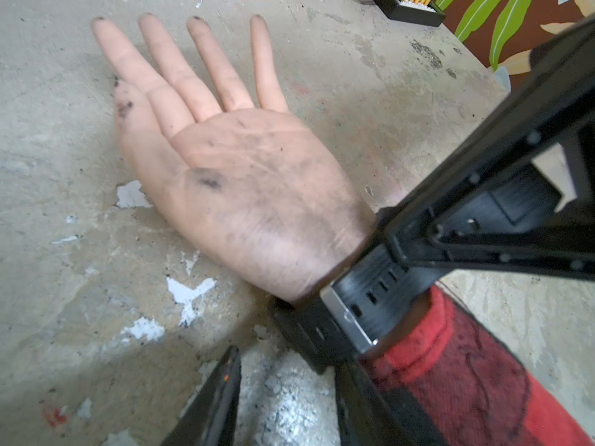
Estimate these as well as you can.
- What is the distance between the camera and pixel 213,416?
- I'd say 63mm.
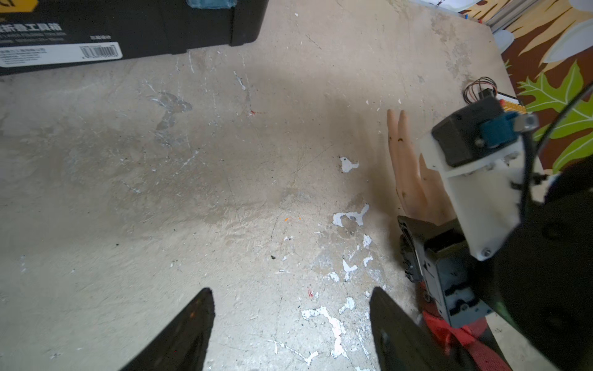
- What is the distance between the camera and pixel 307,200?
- I'd say 259mm.
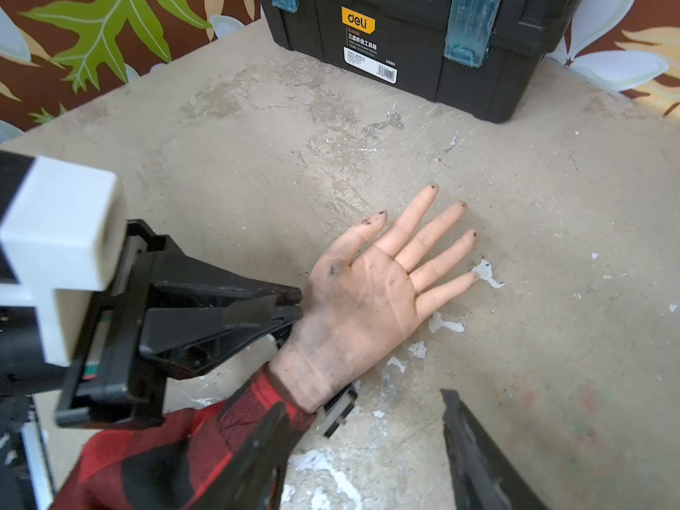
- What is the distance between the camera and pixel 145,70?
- I'd say 529mm.
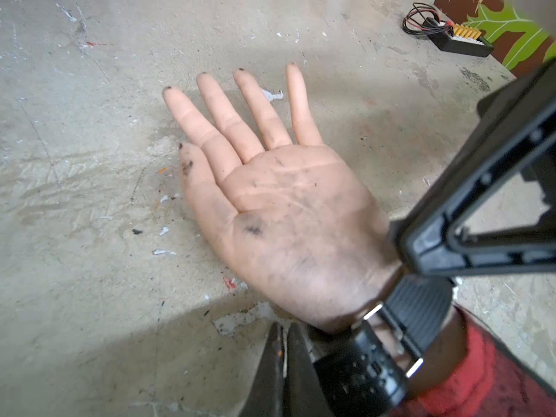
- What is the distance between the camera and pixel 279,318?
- I'd say 132mm.
